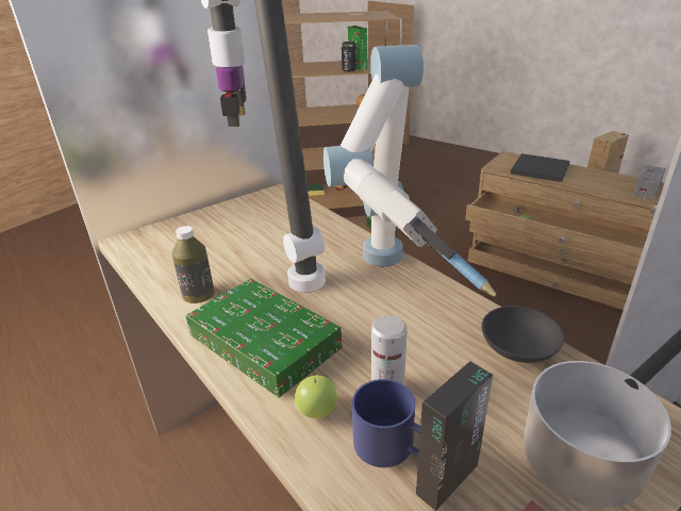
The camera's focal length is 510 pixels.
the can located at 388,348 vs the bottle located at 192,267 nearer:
The can
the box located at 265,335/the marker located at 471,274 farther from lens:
The box
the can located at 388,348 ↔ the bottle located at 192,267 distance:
45.5cm
